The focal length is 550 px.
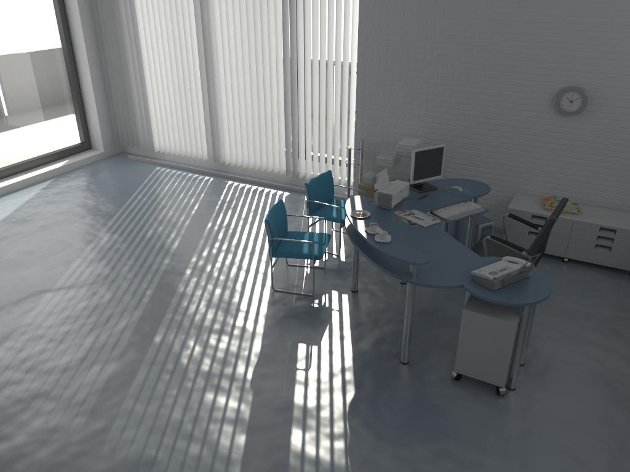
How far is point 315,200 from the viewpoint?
568 centimetres

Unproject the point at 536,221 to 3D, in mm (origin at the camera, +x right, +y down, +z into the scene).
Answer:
(2215, -144, 5448)

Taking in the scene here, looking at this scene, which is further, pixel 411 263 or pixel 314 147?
pixel 314 147

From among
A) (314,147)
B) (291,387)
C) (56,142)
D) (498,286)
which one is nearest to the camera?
(498,286)

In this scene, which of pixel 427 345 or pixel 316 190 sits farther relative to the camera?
pixel 316 190

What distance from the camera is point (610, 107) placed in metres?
5.17

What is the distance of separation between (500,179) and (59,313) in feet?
15.0

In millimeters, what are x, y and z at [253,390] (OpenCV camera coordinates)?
(-430, 1086, 3830)

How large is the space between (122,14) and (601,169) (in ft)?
20.9

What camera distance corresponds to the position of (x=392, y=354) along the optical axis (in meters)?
4.19

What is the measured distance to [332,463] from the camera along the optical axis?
3264mm

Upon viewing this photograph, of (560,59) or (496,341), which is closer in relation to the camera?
(496,341)

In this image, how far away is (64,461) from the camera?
3.28 meters

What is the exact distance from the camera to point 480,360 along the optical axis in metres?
3.75

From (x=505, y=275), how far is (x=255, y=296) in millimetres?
2246

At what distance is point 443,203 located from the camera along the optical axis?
492 cm

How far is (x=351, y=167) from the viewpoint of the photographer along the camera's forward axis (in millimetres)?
6872

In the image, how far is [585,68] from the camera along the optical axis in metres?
5.13

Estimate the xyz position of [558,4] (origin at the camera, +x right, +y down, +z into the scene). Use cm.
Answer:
(225, -214, 503)

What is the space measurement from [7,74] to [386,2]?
5.04m

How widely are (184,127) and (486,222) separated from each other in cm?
455

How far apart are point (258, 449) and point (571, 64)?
444cm

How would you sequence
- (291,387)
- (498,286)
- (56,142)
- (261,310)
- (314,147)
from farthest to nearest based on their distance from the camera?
(56,142) > (314,147) > (261,310) > (291,387) > (498,286)
